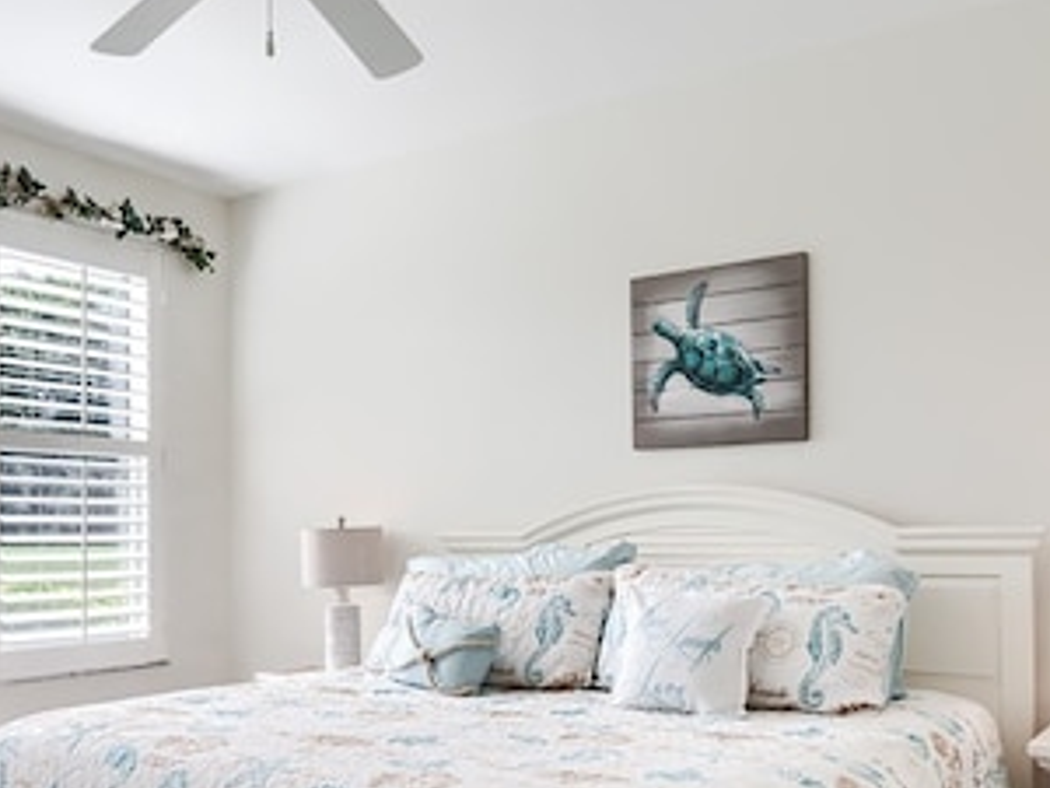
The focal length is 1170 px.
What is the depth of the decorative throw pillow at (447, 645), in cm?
338.1
